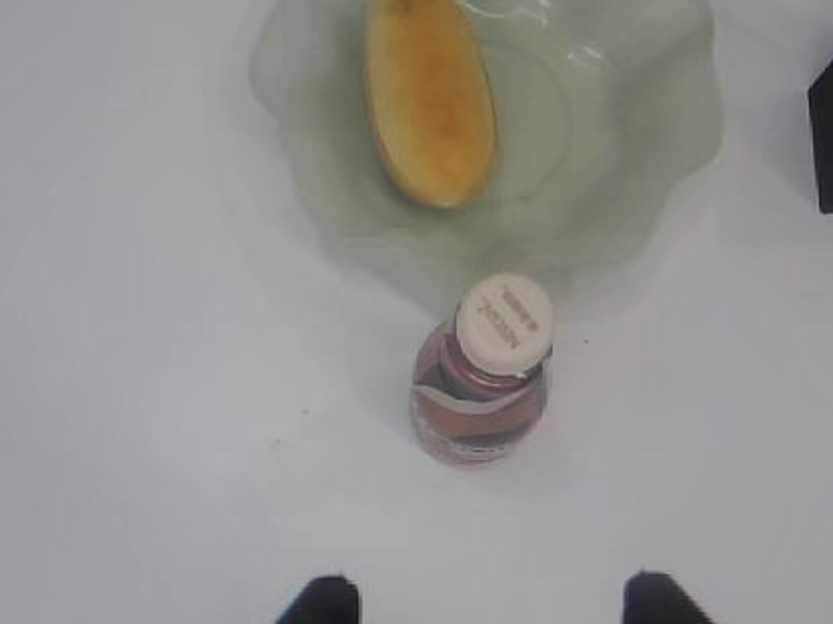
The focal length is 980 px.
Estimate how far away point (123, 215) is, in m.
0.482
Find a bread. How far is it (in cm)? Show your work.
Position in the image: (425, 71)
Endpoints: (369, 96), (483, 71)
Span in the image = sqrt((483 - 369)^2 + (96 - 71)^2) = 117 px
Actual span ≈ 5.3 cm
Distance = focal length * actual span / span in the image = 980 * 5.3 / 117 = 44.4 cm
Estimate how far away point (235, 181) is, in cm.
49.0
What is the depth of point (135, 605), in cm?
44.5
